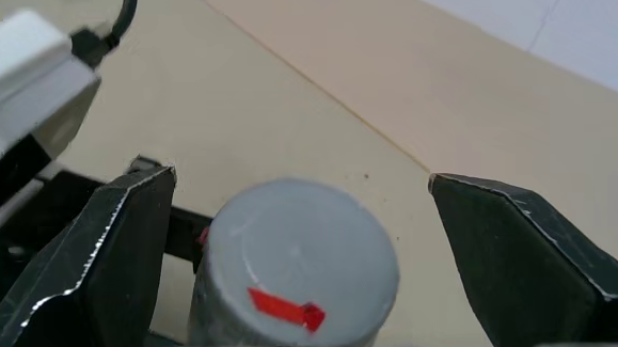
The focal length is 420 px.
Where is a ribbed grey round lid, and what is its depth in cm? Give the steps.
Pixel: (298, 269)
Edges: (203, 252), (396, 294)
Size in pixels = √((396 − 203)² + (294 − 252)²) = 198 px
Actual size ≈ 4.4 cm
Depth = focal length × actual size ÷ size in pixels = 420 × 4.4 ÷ 198 = 9.3 cm
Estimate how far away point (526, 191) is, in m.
0.075
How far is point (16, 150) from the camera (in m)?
0.103
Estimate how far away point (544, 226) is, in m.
0.067
